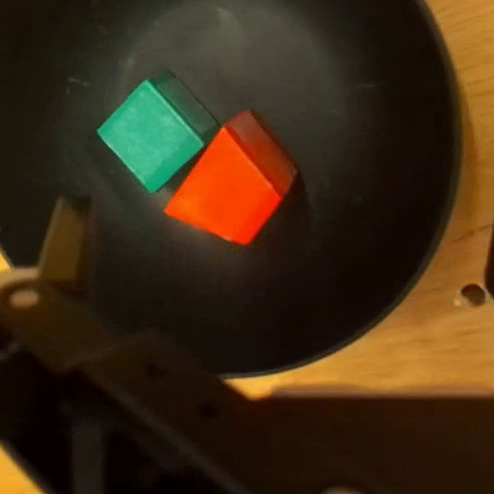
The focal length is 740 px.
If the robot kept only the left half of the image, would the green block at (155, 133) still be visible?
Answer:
Yes
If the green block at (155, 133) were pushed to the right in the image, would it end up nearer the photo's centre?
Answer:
Yes
